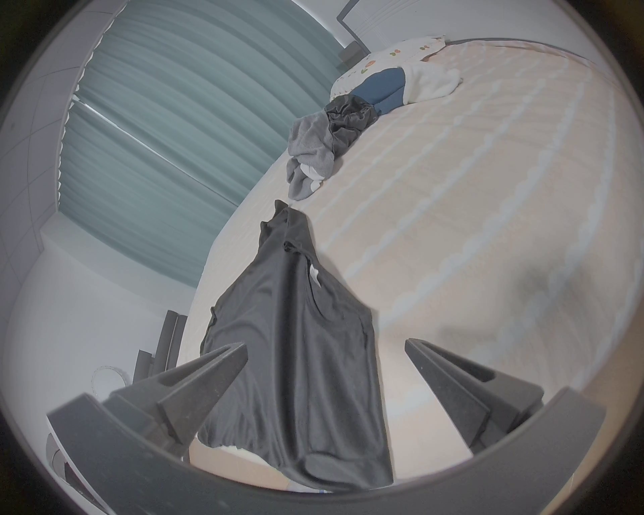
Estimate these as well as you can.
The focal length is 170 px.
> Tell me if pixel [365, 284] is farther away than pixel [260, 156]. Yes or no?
no
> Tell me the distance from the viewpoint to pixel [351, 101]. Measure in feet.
1.1
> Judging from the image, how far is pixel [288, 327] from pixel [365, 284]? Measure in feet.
0.4
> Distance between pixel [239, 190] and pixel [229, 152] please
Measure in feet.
1.2
